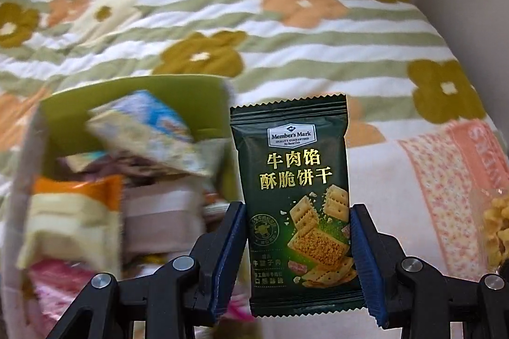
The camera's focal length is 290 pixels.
- Estimate the camera's range to the dark green cracker packet. Report lengths in mm.
- 121 millimeters.
- 70 millimeters: is the dark green cracker packet wider than that?
- No.
